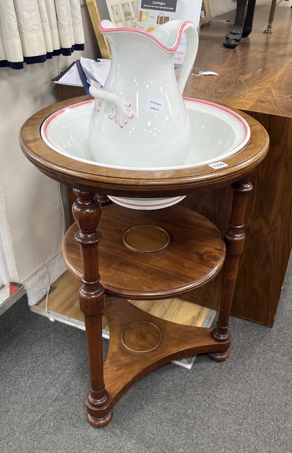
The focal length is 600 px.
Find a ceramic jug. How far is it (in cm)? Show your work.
Pixel: (143, 99)
Endpoints: (132, 166), (159, 26)
Span in the image = sqrt((159 - 132)^2 + (166 - 26)^2) = 143 px
Real span: about 29.7 cm
Depth = focal length * real span / span in the image = 600 * 29.7 / 143 = 124.6 cm
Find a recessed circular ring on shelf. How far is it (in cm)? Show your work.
Pixel: (146, 239)
Endpoints: (122, 238), (170, 239)
Span in the image = sqrt((170 - 122)^2 + (239 - 238)^2) = 48 px
Real span: about 11.9 cm
Depth = focal length * real span / span in the image = 600 * 11.9 / 48 = 148.8 cm
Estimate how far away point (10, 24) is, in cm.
143.7
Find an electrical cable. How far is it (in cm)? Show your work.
Pixel: (58, 258)
Endpoints: (50, 320), (59, 184)
Span in the image = sqrt((59 - 50)^2 + (320 - 184)^2) = 136 px
Real span: about 40.5 cm
Depth = focal length * real span / span in the image = 600 * 40.5 / 136 = 178.7 cm
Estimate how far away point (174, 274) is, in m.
1.415
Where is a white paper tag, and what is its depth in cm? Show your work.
Pixel: (206, 73)
Endpoints: (192, 74), (218, 74)
Span in the image = 218 - 192 = 26 px
Real span: about 8.0 cm
Depth = focal length * real span / span in the image = 600 * 8.0 / 26 = 184.6 cm
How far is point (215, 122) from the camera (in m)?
1.425
